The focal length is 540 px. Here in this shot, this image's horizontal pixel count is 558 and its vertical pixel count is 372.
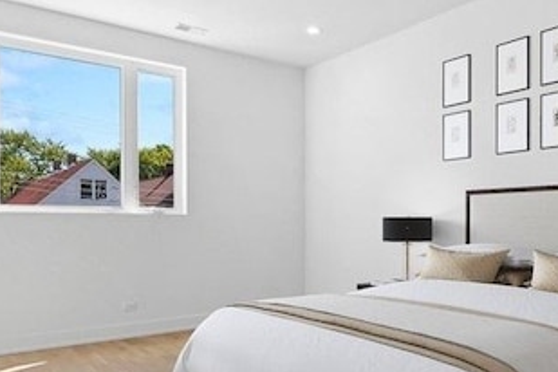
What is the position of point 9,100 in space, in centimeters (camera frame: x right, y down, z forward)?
(-219, -68, 502)

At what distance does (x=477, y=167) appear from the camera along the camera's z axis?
4.20m

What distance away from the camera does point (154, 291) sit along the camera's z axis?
540 cm

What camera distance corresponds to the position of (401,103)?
499cm

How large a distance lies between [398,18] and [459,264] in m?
2.39

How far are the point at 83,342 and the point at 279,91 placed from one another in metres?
3.25

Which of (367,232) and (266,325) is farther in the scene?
(367,232)

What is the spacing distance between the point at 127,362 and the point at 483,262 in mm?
2845

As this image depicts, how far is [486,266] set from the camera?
11.0 ft

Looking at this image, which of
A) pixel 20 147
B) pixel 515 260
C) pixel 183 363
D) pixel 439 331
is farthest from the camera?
pixel 20 147

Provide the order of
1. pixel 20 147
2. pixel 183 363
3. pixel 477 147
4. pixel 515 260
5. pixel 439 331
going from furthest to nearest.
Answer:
pixel 20 147 → pixel 477 147 → pixel 515 260 → pixel 183 363 → pixel 439 331

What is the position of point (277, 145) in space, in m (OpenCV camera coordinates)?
(0.02, -0.43, 6.19)

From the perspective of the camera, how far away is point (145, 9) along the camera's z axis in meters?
4.88

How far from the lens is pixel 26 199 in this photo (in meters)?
5.03

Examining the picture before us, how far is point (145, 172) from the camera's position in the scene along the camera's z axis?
555cm

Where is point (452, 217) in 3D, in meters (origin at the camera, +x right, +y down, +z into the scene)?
(1.48, 0.27, 4.41)

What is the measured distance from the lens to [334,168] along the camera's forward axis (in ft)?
19.2

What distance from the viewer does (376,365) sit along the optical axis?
1.76m

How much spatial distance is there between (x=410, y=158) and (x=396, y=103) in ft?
1.83

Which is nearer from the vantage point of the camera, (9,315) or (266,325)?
(266,325)

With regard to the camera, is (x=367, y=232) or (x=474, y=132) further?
(x=367, y=232)

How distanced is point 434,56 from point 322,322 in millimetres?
3108

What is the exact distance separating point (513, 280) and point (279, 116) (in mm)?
3560
